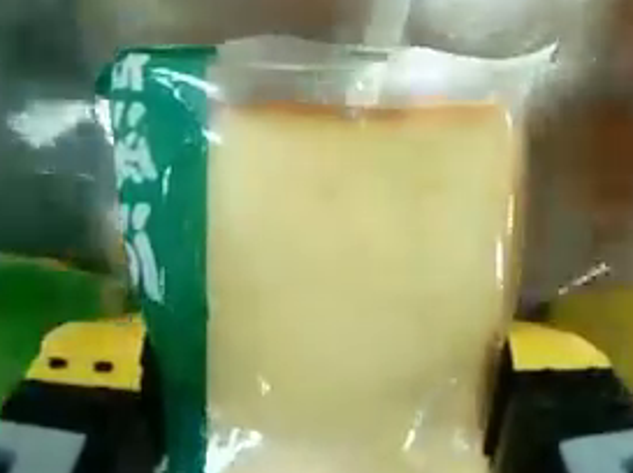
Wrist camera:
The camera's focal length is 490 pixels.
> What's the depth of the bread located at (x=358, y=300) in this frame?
It's roughly 9.9 cm from the lens.
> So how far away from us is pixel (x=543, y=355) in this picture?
Maybe 9.5 cm.
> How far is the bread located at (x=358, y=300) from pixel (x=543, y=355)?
4.2 cm
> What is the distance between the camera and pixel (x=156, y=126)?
Estimated at 9.3 cm.
